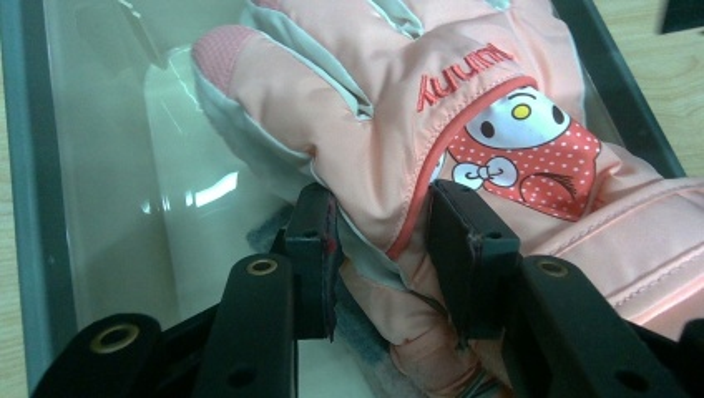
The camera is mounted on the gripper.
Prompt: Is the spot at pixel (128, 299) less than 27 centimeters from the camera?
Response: Yes

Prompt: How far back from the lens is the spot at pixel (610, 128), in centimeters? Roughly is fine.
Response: 14 centimeters

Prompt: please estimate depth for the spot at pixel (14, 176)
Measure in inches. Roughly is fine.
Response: 3 inches

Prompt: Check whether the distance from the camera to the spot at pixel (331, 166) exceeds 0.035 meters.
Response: Yes

